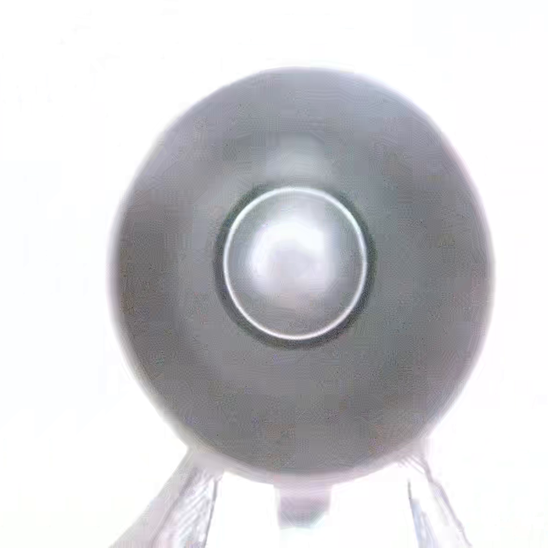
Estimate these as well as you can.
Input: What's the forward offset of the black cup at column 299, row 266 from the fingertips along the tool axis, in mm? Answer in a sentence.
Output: Measured along the approach axis, the fingertips are short of the black cup at column 299, row 266 by 75 mm.
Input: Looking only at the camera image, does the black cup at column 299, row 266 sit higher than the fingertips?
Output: Yes.
